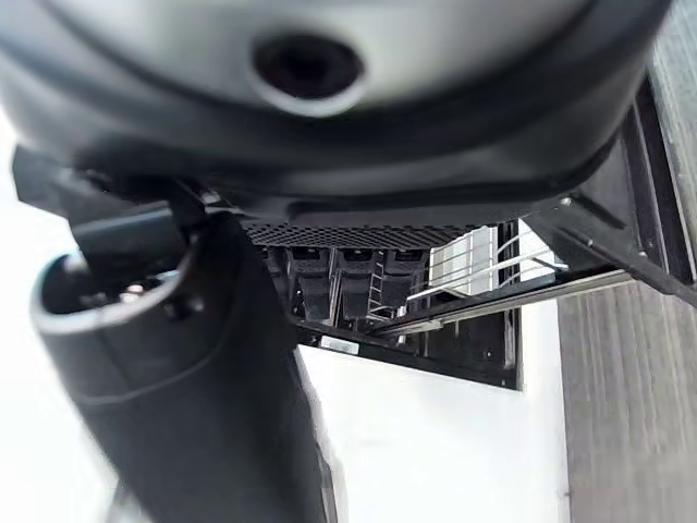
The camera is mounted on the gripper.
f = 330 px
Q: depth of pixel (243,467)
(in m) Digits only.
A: 0.059
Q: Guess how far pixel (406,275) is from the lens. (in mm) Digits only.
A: 155
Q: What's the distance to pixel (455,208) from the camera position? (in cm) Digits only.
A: 6.5
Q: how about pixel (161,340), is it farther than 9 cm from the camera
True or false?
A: false
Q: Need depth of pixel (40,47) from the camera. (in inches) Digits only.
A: 1.6
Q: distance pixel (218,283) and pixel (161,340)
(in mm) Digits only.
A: 11
